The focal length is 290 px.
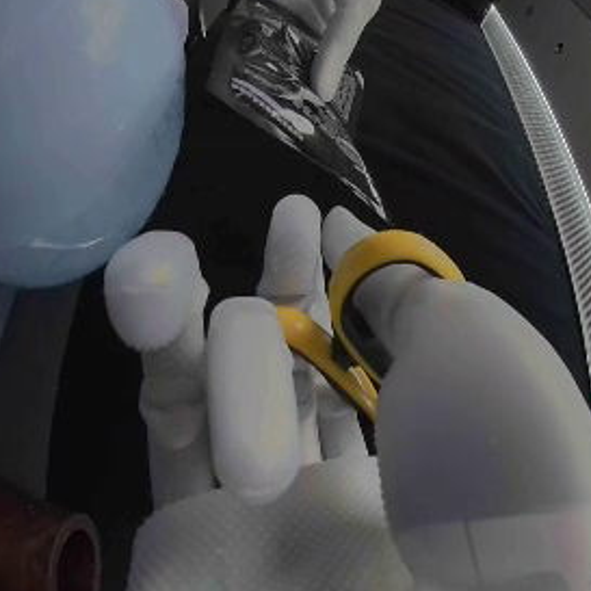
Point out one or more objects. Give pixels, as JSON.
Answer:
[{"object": "small brown tube", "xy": [35, 563]}]

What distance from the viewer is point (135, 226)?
16.7cm

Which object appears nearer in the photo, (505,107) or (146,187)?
(146,187)

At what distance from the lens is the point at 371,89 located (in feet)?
3.501

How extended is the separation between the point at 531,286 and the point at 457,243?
0.414m

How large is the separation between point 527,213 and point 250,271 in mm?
1292

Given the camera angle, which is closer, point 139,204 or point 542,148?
point 139,204

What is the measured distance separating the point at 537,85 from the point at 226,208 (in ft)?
6.599

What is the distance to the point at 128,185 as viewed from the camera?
0.141 m

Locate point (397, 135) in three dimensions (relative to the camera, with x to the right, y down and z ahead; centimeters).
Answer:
(36.5, -49.9, 101.0)

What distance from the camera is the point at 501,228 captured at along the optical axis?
992mm

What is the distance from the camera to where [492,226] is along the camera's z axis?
97.8 centimetres

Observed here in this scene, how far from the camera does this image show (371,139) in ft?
3.157

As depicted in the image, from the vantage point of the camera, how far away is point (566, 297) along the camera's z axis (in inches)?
38.34

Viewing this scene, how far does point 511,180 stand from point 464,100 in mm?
449

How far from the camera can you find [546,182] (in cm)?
119.9

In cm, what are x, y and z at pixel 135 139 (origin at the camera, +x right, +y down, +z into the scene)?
(-8.2, -6.1, 13.1)

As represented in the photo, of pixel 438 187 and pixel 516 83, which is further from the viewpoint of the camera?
pixel 516 83
